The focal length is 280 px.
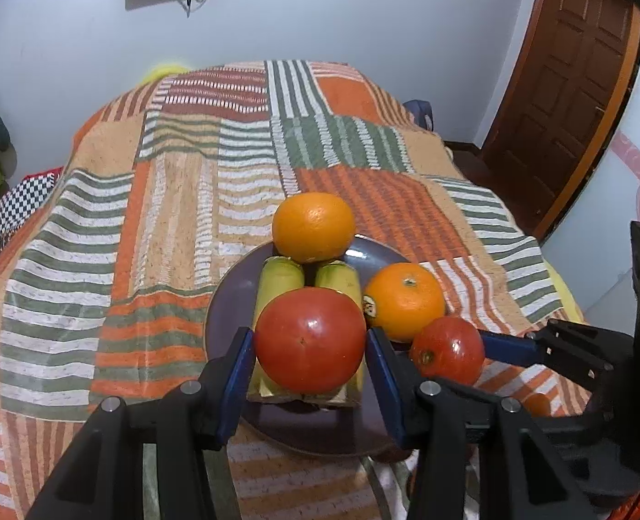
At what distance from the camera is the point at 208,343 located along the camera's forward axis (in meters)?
0.179

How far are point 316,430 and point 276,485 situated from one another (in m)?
0.045

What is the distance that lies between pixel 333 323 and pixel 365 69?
148.3 centimetres

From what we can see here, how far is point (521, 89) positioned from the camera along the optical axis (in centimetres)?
131.4

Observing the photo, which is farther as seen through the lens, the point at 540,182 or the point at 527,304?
the point at 540,182

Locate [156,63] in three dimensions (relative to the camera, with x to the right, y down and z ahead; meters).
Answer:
(-0.665, -0.808, 0.799)

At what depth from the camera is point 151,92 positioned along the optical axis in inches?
13.44

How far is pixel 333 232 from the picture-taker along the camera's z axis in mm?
205

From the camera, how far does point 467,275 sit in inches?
10.32

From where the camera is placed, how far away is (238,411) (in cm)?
7.8

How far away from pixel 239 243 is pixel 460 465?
238 millimetres

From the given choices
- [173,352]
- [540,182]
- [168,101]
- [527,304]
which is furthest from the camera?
[540,182]

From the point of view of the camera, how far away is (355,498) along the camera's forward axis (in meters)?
0.128

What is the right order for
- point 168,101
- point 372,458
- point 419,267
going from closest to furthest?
point 372,458
point 419,267
point 168,101

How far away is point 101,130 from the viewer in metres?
0.294

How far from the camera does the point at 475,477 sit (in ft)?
0.448

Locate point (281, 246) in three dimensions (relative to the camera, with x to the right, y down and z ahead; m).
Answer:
(-0.029, -0.010, 0.211)

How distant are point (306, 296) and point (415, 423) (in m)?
0.065

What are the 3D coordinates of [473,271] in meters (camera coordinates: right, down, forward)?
(0.163, 0.012, 0.268)

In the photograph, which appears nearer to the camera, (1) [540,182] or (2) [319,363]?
(2) [319,363]

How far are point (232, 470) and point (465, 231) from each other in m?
0.335

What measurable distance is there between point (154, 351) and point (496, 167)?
7.524 ft
